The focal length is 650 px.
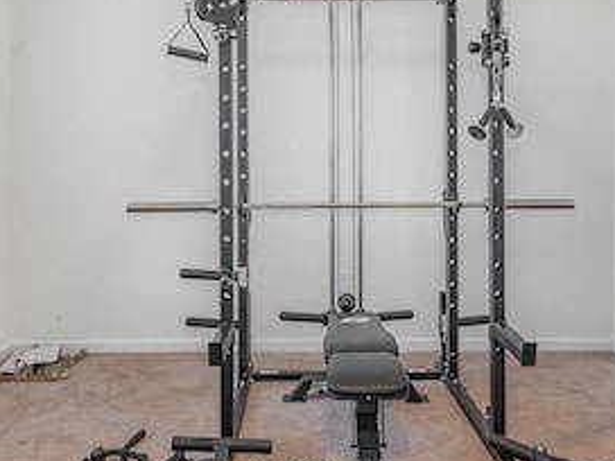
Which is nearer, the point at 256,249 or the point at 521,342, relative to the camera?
the point at 521,342

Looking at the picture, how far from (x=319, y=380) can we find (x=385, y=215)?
40.8 inches

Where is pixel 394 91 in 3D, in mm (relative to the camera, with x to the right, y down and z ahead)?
(498, -799, 3600)

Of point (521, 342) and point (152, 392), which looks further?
point (152, 392)

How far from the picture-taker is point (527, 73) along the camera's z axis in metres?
3.58

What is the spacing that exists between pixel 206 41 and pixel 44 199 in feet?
4.25

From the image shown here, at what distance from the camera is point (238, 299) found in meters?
3.03

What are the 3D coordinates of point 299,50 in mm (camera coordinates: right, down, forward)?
(-41, -1025, 3571)

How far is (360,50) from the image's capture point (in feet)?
11.3

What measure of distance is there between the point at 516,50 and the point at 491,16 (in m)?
1.28

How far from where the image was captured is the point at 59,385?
3364 mm

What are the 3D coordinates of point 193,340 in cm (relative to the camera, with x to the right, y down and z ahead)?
(-65, 61, 383)

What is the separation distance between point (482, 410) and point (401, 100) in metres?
1.68

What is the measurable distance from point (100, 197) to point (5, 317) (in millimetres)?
832

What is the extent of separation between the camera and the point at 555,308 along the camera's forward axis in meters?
3.74

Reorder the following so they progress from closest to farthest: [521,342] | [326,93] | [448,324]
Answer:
[521,342]
[448,324]
[326,93]

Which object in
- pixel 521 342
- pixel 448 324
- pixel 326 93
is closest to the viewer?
pixel 521 342

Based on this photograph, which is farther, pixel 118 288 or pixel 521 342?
pixel 118 288

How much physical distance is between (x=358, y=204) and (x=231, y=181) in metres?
0.69

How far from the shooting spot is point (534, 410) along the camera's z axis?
3.00 meters

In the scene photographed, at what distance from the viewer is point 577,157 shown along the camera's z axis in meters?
3.63

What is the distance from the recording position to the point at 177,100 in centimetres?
365

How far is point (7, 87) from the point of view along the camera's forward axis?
3587mm
